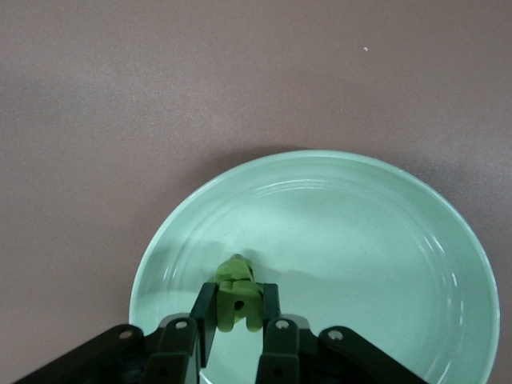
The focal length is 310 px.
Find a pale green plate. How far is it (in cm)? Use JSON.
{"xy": [366, 252], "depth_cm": 18.4}
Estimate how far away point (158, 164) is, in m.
0.183
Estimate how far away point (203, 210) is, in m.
0.170
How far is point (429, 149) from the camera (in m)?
0.178
